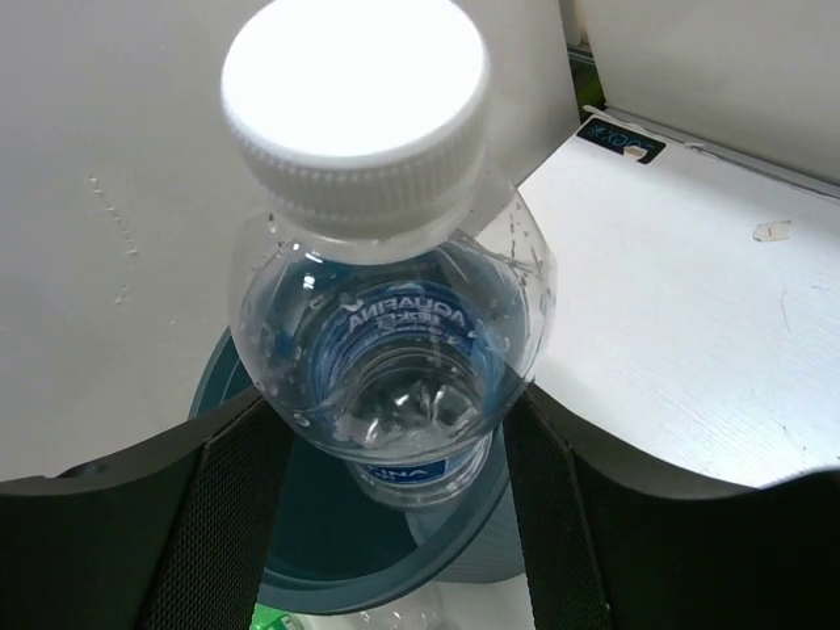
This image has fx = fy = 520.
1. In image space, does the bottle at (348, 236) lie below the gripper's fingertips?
no
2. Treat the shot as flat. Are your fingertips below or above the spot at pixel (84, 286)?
below
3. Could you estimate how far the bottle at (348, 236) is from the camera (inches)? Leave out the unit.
3.0
